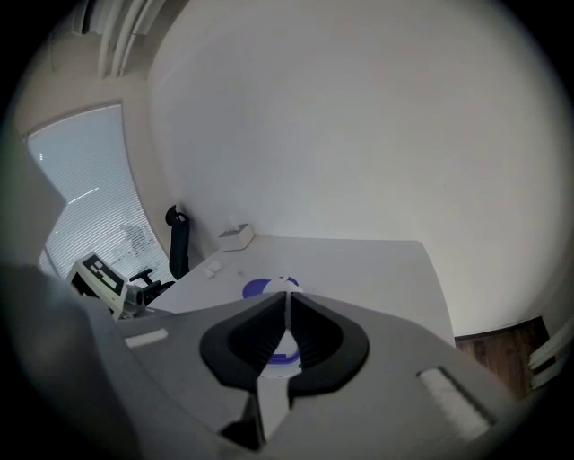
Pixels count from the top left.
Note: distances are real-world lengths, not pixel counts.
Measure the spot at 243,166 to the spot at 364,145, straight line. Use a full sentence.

The distance from the spot at 243,166 to the spot at 364,145 is 16.6 in.

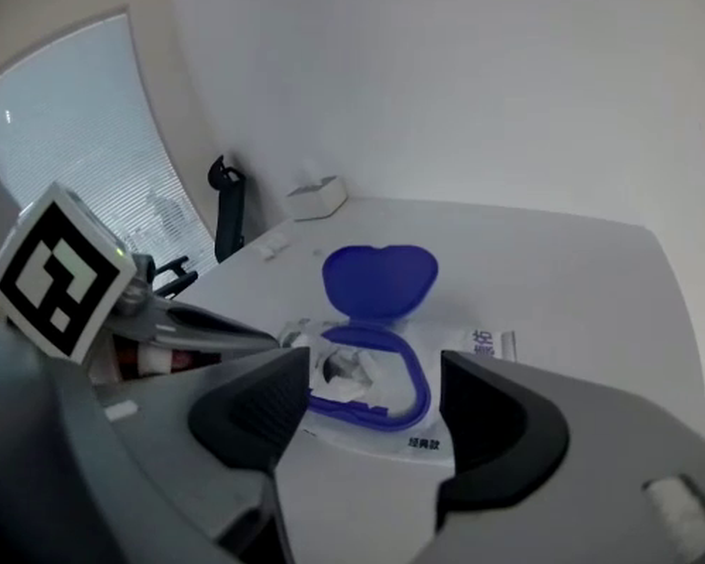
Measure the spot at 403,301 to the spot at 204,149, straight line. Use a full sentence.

The distance from the spot at 403,301 to the spot at 204,149 is 58.9 in.

